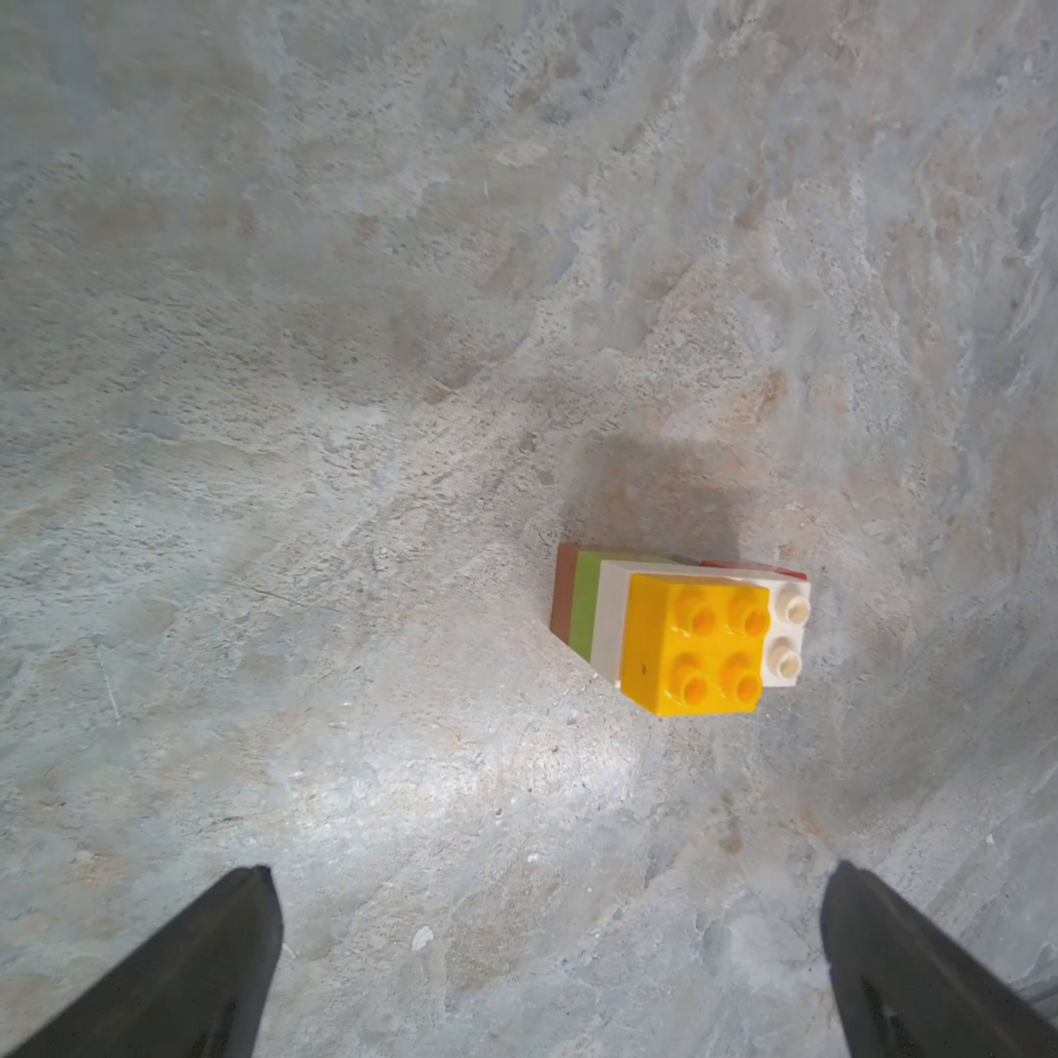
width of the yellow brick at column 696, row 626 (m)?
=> 0.035 metres
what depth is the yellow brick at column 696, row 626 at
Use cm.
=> 14.5 centimetres
